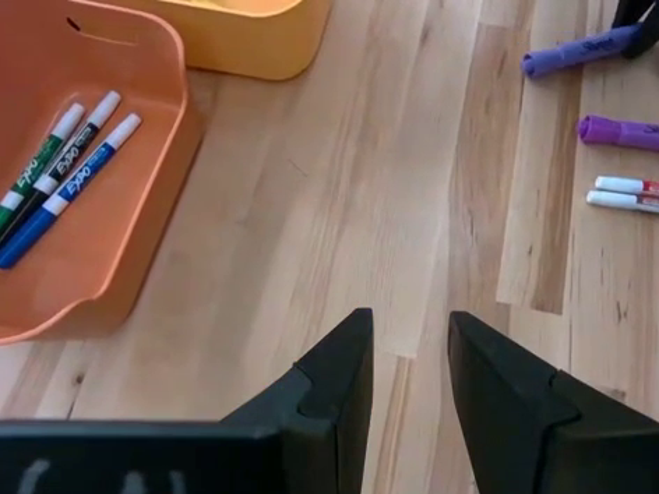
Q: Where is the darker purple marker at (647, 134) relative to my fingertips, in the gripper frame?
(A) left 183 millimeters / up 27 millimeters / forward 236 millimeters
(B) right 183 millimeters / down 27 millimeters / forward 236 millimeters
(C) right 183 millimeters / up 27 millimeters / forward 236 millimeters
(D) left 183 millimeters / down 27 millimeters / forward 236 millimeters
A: (C) right 183 millimeters / up 27 millimeters / forward 236 millimeters
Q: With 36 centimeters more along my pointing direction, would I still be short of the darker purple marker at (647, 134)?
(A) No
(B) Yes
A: (A) No
